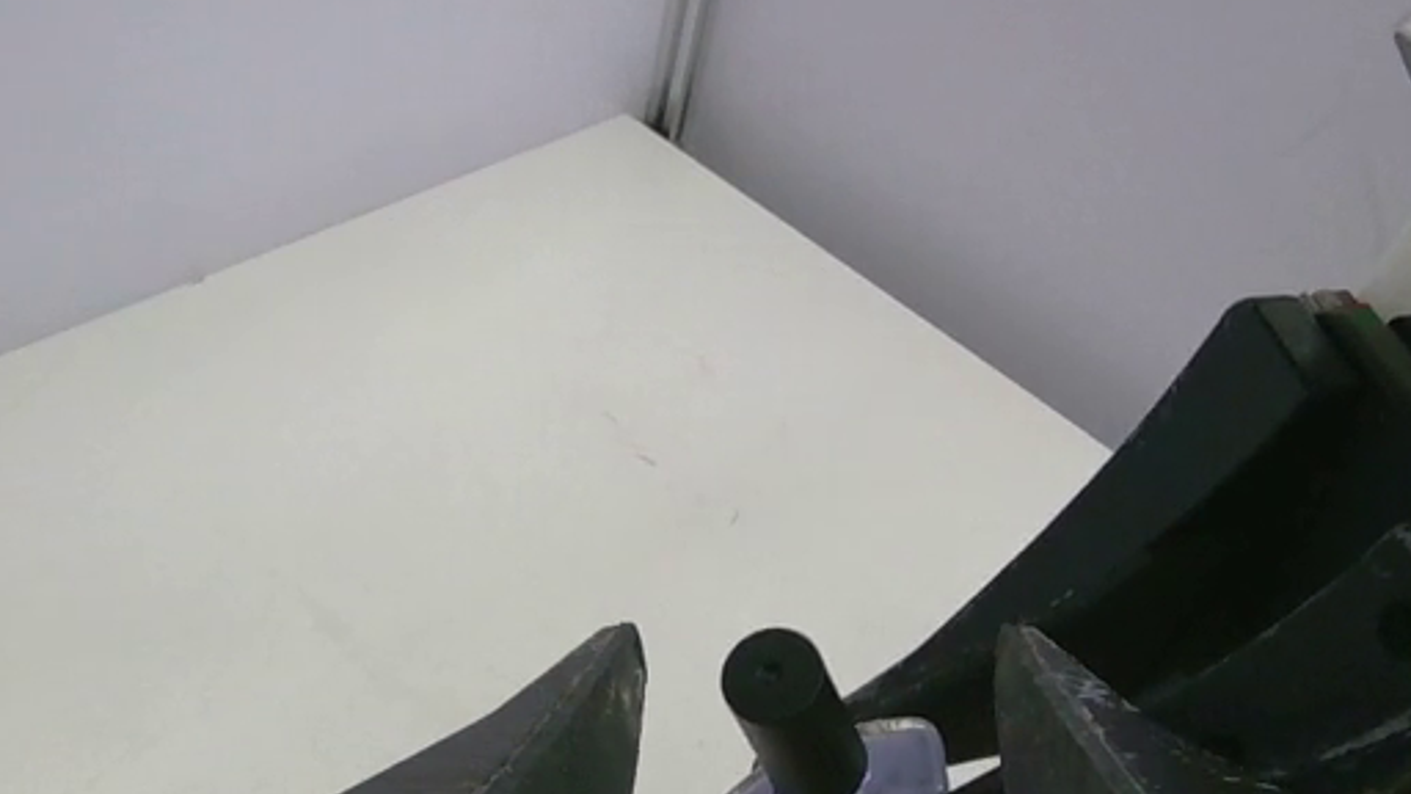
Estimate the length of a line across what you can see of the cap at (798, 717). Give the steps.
True size ≈ 1.5 cm
Edge pixels: (753, 743), (840, 694)
Apparent size = √((840 - 753)² + (743 - 694)²) = 100 px
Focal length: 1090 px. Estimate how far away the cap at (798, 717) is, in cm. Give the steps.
Distance from the camera = focal length · true size / apparent size = 1090 · 1.5 / 100 = 16.4 cm
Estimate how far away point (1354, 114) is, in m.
0.67
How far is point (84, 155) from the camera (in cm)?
56.6
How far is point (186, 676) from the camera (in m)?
0.52
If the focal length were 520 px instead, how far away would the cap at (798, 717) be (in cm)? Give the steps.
Distance from the camera = focal length · true size / apparent size = 520 · 1.5 / 100 = 7.8 cm
